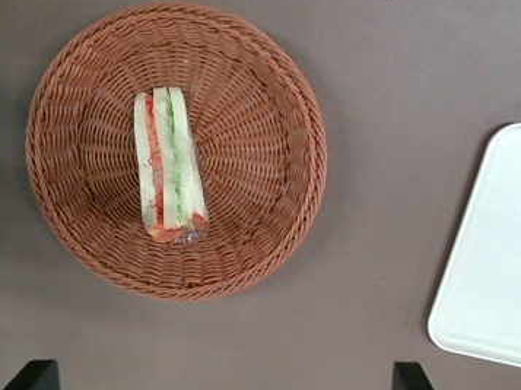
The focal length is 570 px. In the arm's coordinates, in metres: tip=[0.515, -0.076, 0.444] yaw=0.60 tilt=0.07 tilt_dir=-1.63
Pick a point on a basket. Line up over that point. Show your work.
Basket: pixel (254, 111)
Where the gripper would land: (277, 146)
Offset right in the picture: about -0.022 m
Offset up in the picture: about 0.035 m
Picture right, in the arm's axes = (cos(yaw), sin(yaw)) = (cos(0.60), sin(0.60)) = (0.825, 0.565)
Picture up, in the arm's axes = (-sin(yaw), cos(yaw)) = (-0.565, 0.825)
Move = offset right * picture right + offset up * picture up = -0.022 * (0.825, 0.565) + 0.035 * (-0.565, 0.825) = (-0.038, 0.016) m
Target = tip + move = (0.515, -0.076) + (-0.038, 0.016) = (0.477, -0.060) m
Length of the move = sqrt((-0.038)^2 + 0.016^2) = 0.041 m
Lined up before the move (within 0.02 m)? 0.041 >= 0.02, so no
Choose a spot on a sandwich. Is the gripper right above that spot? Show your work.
Sandwich: pixel (170, 177)
Where the gripper would land: (277, 146)
Offset right in the picture: about -0.093 m
Offset up in the picture: about -0.015 m
Picture right, in the arm's axes = (cos(yaw), sin(yaw)) = (cos(0.60), sin(0.60)) = (0.825, 0.565)
Picture up, in the arm's axes = (-sin(yaw), cos(yaw)) = (-0.565, 0.825)
Move = offset right * picture right + offset up * picture up = -0.093 * (0.825, 0.565) + (-0.015) * (-0.565, 0.825) = (-0.068, -0.065) m
Target = tip + move = (0.515, -0.076) + (-0.068, -0.065) = (0.447, -0.141) m
Length of the move = sqrt((-0.068)^2 + (-0.065)^2) = 0.094 m
Lined up (within 0.02 m)? 0.094 >= 0.02, so no
